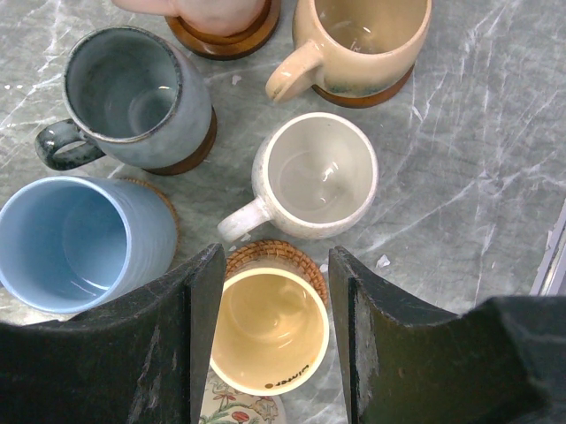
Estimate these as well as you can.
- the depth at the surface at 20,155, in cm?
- 31.4 centimeters
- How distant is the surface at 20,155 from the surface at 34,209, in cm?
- 10.8 centimeters
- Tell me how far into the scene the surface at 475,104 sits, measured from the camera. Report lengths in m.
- 0.334 meters
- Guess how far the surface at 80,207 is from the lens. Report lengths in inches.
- 11.8 inches
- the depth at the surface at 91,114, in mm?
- 252 millimeters
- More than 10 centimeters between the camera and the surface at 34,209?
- yes
